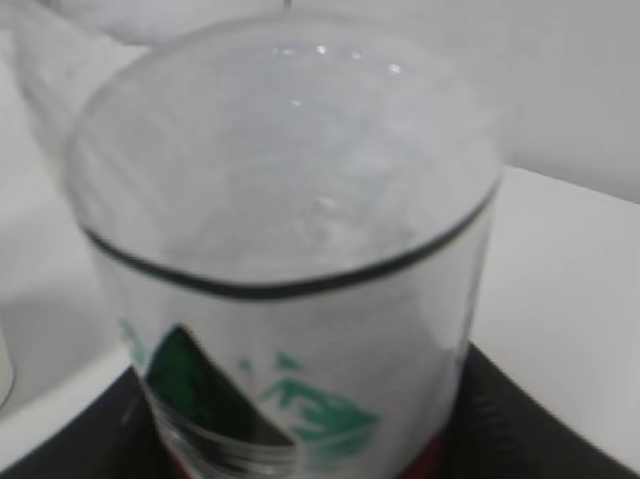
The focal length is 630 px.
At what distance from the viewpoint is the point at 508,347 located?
0.845 feet

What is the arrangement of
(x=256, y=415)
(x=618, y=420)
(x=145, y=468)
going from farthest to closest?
(x=618, y=420)
(x=145, y=468)
(x=256, y=415)

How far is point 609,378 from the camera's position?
242 mm

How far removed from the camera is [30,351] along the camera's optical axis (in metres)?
0.27

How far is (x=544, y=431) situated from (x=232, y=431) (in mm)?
41

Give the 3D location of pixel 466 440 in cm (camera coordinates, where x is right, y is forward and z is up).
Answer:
(2.2, 9.5, -3.0)

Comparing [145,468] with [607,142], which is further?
[607,142]

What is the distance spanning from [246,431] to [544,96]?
0.34m

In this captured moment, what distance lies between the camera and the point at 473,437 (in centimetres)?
9.2

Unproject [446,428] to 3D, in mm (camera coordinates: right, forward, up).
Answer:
(20, 101, -30)

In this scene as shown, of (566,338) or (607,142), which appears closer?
(566,338)

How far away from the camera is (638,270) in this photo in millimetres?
295

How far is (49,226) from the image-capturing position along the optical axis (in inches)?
13.65

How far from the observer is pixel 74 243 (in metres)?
0.33

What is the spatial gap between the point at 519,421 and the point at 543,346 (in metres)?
0.18

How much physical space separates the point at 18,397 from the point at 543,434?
22.1cm

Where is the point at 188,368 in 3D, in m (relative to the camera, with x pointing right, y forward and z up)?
(-0.014, 0.069, -0.014)

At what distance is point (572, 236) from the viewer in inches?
12.57

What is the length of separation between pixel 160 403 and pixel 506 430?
0.04 metres

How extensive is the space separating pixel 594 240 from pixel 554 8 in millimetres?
124

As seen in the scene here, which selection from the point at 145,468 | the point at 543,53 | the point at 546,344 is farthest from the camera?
the point at 543,53

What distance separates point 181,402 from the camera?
0.07 metres
